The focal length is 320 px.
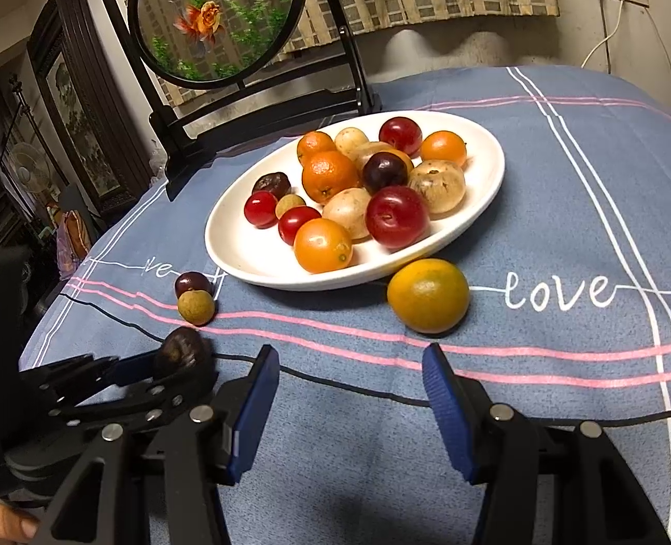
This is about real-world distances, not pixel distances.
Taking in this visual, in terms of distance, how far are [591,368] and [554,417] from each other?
31mm

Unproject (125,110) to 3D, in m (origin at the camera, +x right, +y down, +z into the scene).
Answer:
(-1.065, -0.803, 1.187)

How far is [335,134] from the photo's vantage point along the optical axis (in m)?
0.339

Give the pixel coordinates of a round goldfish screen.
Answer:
(217, 10)

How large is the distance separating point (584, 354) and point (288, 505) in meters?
0.158

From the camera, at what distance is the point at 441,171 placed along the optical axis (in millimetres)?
202

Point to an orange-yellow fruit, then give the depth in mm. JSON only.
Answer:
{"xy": [428, 295], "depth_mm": 146}

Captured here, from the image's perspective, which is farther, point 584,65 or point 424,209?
point 584,65

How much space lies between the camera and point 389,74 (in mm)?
893

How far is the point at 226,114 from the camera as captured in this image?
45.55 inches

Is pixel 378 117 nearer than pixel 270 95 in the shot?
Yes

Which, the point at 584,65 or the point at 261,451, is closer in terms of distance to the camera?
the point at 261,451

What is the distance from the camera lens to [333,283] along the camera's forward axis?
168 mm

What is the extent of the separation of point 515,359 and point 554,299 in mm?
42

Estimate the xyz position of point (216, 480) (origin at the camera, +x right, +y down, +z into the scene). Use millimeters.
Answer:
(-31, 52, 64)

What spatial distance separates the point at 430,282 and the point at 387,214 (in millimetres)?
54

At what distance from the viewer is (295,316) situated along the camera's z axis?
0.200m

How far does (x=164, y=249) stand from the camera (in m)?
0.335

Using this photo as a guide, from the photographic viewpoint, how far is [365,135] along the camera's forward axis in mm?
304
